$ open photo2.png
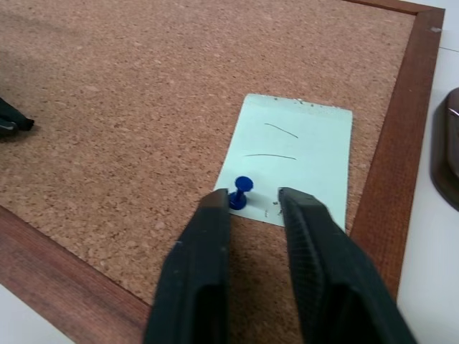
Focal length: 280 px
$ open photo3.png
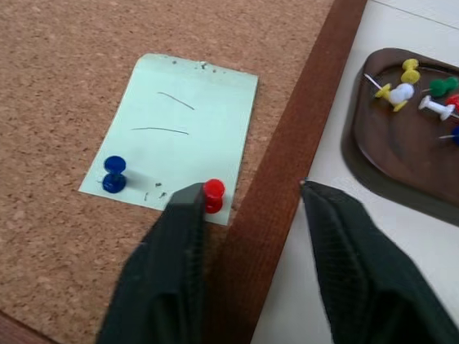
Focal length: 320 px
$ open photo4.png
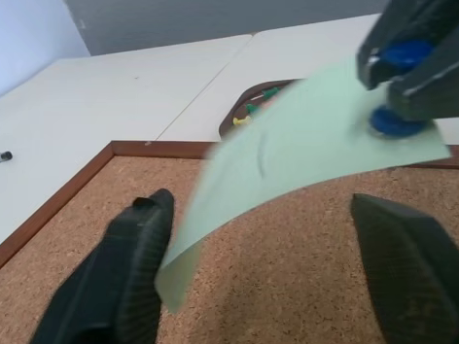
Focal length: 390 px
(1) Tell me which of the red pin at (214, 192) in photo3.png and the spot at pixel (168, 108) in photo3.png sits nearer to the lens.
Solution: The red pin at (214, 192) in photo3.png.
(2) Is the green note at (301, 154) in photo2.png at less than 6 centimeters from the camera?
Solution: No.
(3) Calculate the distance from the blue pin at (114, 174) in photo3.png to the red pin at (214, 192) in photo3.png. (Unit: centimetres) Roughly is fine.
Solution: Roughly 3 centimeters.
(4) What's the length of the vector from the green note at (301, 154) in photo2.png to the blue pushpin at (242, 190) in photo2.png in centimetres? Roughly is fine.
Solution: Roughly 4 centimeters.
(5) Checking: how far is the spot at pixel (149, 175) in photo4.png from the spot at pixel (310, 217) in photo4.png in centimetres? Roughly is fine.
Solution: Roughly 12 centimeters.
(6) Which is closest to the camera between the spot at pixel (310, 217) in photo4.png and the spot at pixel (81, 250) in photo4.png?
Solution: The spot at pixel (310, 217) in photo4.png.
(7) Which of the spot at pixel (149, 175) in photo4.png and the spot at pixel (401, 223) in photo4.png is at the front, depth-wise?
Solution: The spot at pixel (401, 223) in photo4.png.
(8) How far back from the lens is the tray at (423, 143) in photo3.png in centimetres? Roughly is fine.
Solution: Roughly 14 centimeters.
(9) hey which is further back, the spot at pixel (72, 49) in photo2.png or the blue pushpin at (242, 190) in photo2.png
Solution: The spot at pixel (72, 49) in photo2.png.
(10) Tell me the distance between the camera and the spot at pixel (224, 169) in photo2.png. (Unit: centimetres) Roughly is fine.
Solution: Roughly 12 centimeters.
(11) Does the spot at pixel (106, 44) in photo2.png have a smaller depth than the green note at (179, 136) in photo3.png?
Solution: No.
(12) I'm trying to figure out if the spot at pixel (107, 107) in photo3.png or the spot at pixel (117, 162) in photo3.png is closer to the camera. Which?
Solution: The spot at pixel (117, 162) in photo3.png.
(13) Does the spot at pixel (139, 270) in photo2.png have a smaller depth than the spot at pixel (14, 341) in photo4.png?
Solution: Yes.
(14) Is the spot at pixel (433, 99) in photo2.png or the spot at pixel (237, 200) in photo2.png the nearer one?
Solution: The spot at pixel (237, 200) in photo2.png.
